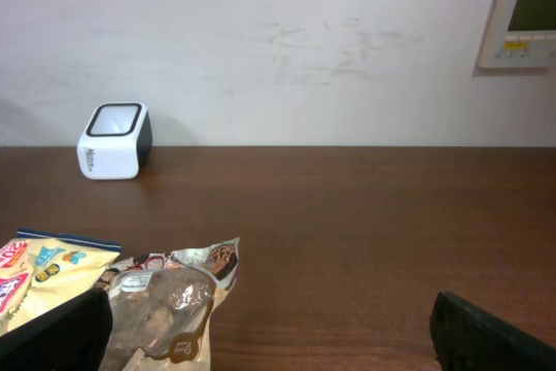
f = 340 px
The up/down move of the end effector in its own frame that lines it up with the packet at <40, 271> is 12 centimeters down.
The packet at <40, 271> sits 29 centimeters from the camera.
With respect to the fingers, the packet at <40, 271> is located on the left.
